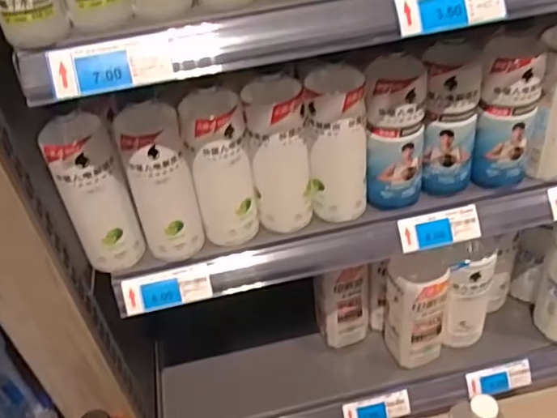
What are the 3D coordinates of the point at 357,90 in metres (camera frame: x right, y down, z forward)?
(0.082, -0.123, 0.590)

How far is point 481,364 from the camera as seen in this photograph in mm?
860

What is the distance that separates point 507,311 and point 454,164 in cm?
34.8

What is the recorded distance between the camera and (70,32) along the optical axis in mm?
497

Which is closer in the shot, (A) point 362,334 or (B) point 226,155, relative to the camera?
(B) point 226,155

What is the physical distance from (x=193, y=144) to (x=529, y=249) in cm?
55.4

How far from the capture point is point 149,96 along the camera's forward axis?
571 mm

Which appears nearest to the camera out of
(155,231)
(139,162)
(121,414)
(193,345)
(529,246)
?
(139,162)

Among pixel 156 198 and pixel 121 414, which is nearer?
pixel 156 198

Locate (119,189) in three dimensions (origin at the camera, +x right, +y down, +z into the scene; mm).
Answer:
(-170, -21, 609)

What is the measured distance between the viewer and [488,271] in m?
0.776

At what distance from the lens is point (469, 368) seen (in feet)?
2.832

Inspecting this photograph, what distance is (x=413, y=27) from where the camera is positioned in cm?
50.6

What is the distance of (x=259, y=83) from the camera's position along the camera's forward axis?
23.45 inches

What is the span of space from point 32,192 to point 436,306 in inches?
20.44

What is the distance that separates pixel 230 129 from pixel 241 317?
517 mm

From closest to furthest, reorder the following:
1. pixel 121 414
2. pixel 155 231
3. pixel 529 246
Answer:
1. pixel 155 231
2. pixel 121 414
3. pixel 529 246

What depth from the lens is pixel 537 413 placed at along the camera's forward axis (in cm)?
95.0

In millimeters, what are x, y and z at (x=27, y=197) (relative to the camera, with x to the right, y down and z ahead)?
(-234, -11, 528)

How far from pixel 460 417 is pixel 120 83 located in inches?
22.51

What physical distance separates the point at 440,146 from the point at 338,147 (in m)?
0.124

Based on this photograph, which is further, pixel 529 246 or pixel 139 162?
pixel 529 246

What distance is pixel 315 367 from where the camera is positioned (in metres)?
0.900
